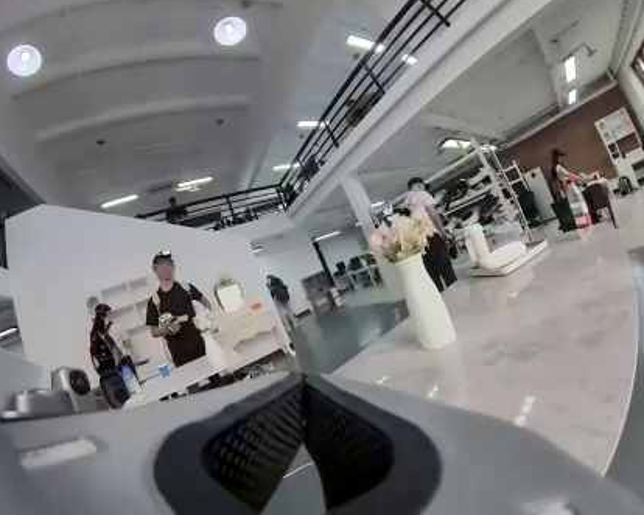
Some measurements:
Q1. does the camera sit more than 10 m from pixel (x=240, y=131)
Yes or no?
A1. No

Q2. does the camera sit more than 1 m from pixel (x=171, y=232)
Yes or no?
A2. Yes

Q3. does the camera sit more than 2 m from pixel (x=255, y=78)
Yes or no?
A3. Yes

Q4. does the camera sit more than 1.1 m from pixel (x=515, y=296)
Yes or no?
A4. No

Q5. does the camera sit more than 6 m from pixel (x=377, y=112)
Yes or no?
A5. No

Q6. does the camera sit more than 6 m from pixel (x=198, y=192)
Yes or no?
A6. Yes

